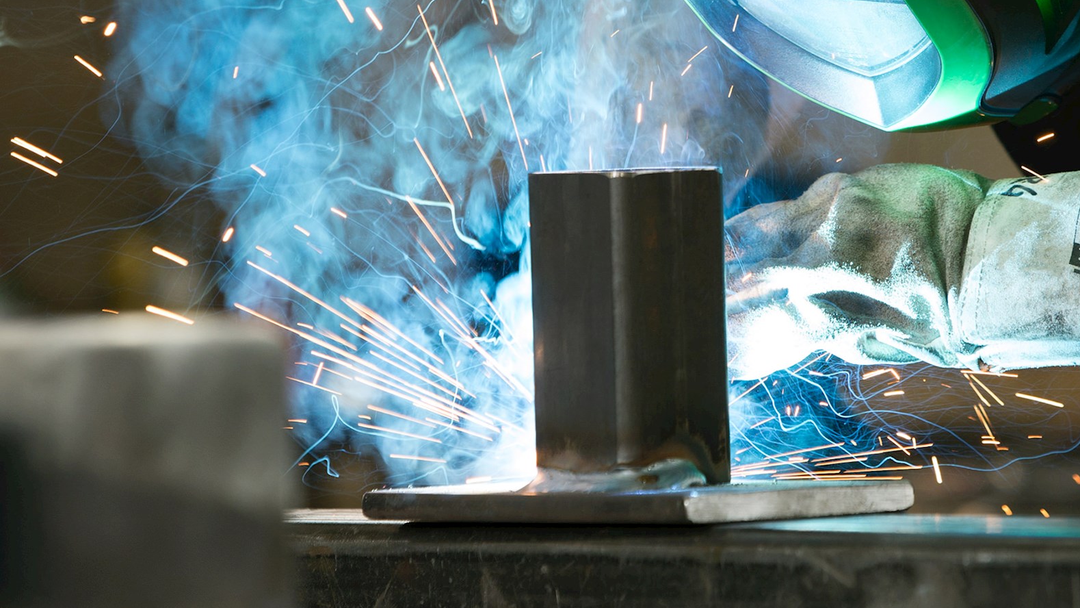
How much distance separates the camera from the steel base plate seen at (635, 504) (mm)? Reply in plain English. I'd say 635 mm.
